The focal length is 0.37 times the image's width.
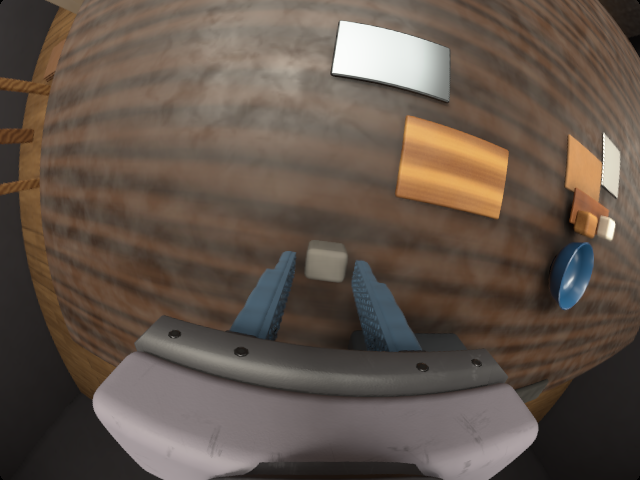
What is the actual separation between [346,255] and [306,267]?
0.114ft

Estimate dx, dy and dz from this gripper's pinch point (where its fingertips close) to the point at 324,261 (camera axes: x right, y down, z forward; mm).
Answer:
(0, -7, -11)

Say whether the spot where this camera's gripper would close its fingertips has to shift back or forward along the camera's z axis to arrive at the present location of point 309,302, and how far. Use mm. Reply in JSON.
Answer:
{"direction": "forward", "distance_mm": 38}

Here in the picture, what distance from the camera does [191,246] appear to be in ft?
0.759

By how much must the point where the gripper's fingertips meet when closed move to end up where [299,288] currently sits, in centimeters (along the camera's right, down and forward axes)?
(-2.5, 2.4, 3.4)

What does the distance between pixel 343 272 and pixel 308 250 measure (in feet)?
0.114

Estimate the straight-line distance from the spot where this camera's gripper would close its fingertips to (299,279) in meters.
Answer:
0.042

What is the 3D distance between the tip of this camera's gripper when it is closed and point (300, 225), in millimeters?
48

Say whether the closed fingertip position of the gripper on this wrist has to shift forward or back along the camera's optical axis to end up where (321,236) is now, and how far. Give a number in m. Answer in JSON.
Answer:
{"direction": "forward", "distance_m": 0.020}

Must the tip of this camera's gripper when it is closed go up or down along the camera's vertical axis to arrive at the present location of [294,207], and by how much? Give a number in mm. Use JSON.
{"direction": "up", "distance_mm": 55}

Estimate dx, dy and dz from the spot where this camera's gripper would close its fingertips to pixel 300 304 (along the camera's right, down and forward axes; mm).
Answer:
(-24, 43, 39)

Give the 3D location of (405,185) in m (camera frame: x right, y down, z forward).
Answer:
(0.078, -0.050, 0.207)

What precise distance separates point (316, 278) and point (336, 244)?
38 mm

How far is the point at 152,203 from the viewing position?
0.220 meters

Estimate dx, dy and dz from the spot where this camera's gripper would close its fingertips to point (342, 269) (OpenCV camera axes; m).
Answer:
(0.015, -0.001, -0.009)

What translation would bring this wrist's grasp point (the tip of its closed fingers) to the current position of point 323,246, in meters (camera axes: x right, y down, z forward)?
(-0.001, -0.020, -0.001)

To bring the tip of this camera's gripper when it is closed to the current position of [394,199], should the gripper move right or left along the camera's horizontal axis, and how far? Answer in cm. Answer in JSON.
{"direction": "right", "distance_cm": 6.6}

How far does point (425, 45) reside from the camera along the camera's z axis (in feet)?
0.551

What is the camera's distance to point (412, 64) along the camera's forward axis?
17.5 centimetres

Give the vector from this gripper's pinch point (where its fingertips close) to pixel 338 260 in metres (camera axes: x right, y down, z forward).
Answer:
(0.011, -0.008, -0.011)
